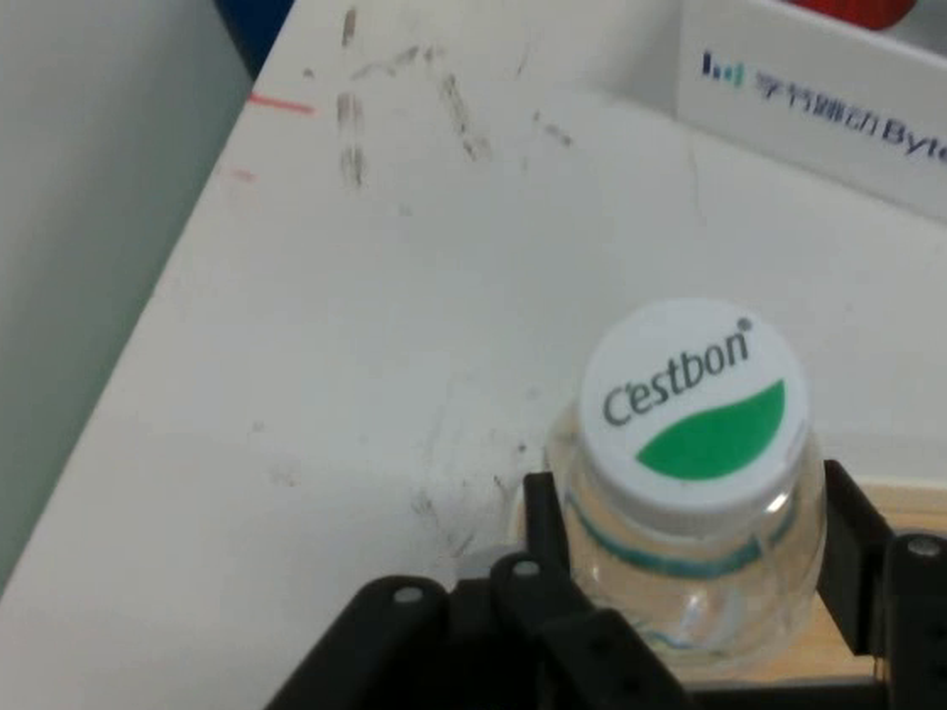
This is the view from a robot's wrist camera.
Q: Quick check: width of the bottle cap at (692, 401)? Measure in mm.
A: It measures about 34 millimeters.
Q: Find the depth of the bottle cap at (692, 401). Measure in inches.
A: Roughly 6.1 inches from the viewpoint.
